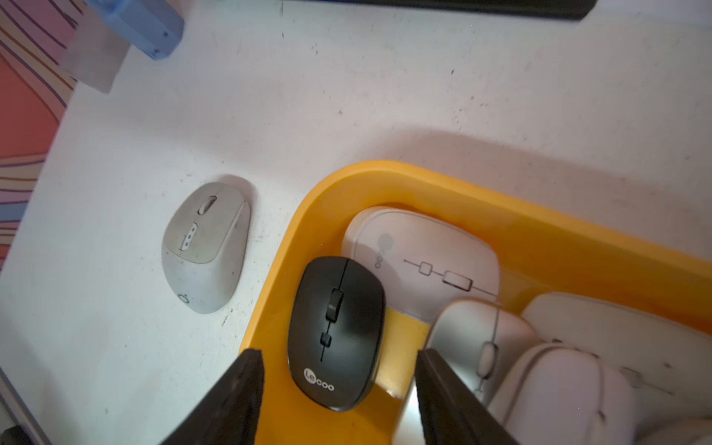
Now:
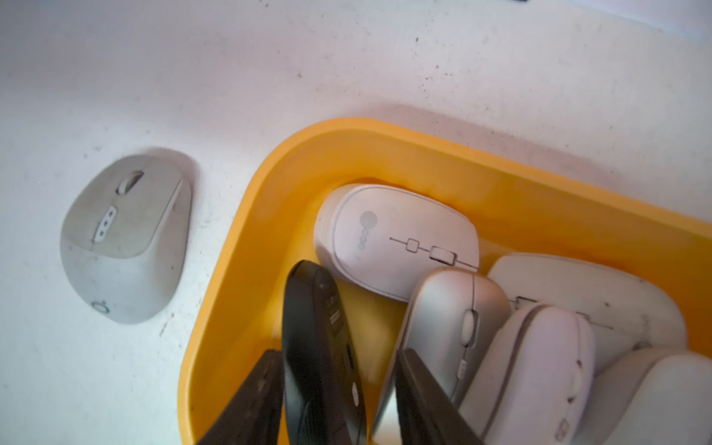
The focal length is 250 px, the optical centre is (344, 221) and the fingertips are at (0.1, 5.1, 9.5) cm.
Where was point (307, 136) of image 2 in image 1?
[340, 176]
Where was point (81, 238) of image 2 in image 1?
[173, 246]
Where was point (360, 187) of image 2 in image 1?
[380, 211]
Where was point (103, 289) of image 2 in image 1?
[185, 285]
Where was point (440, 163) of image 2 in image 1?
[456, 196]
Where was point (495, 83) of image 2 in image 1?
[536, 111]
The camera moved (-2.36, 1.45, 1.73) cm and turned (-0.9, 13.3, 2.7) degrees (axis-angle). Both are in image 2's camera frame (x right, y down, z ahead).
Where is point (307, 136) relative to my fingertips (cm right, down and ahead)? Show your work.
In image 1: (340, 176)
Lens distortion: small
Without the rotation = (340, 176) rotated by (0.9, -13.3, -2.7) degrees = (278, 172)
Shift in y = 172 - 136 = 36 px
Pixels from centre = 172 - 221 = -49 px
Depth = (focal length * move down - pixels from centre * move ahead) / shift = (250 * 1.45 - (-49) * 1.73) / 36 = (362.5 - (-84.77)) / 36 = 447.27 / 36 = 12.4 cm
Right of the camera ~ -1.8 cm
Down from the camera ~ -4.0 cm
From the fingertips = (right, down, depth) - fingertips = (-1.8, -4.0, 12.4) - (0.1, 5.1, 9.5) = (-1.9, -9.1, 2.9) cm
Between the fingers? no
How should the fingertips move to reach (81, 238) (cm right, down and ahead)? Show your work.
In image 1: (173, 246)
Lens distortion: small, but non-square pixels can throw off triangulation
Depth ~ 15.4 cm
Right of the camera = (x - centre x) * depth / focal length = (81 - 344) * 15.4 / 250 = -16.2 cm
Down from the camera = (y - centre y) * depth / focal length = (238 - 221) * 15.4 / 250 = 1.0 cm
From the fingertips = (right, down, depth) - fingertips = (-16.2, 1.0, 15.4) - (0.1, 5.1, 9.5) = (-16.3, -4.1, 5.9) cm
Between the fingers? no
